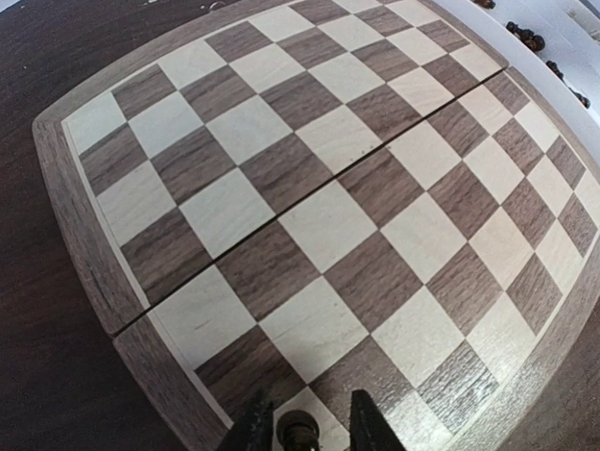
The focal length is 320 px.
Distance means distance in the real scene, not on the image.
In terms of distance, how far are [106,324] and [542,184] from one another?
0.227 metres

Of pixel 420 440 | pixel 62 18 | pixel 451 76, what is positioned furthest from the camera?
pixel 62 18

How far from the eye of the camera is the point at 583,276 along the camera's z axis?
13.0 cm

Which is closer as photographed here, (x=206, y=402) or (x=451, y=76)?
(x=206, y=402)

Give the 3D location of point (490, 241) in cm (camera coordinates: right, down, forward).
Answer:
(8.8, 0.7, 13.2)

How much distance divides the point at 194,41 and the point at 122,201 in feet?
0.347

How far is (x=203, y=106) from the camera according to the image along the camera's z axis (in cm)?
14.7

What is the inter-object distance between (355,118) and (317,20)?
0.274ft

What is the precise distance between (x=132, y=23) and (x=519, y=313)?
1.074 ft

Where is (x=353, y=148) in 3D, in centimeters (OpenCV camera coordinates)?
(2.4, -3.5, 14.3)

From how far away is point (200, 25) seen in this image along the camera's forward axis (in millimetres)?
171

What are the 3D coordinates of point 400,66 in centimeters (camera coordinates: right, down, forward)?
(5.7, -9.1, 16.5)

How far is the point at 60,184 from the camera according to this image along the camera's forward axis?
0.130 meters

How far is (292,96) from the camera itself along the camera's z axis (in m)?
0.152

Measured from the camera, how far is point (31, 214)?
14.9 centimetres

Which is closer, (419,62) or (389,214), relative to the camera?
(389,214)

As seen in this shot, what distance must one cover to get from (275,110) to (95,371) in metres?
0.155

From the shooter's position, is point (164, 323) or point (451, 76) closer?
point (164, 323)

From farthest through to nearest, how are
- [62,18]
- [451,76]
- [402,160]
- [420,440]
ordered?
[62,18]
[451,76]
[402,160]
[420,440]

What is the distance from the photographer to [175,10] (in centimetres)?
21.2

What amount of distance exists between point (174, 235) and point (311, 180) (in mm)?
61

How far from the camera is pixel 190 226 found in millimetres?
126

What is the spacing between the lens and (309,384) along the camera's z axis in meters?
0.109
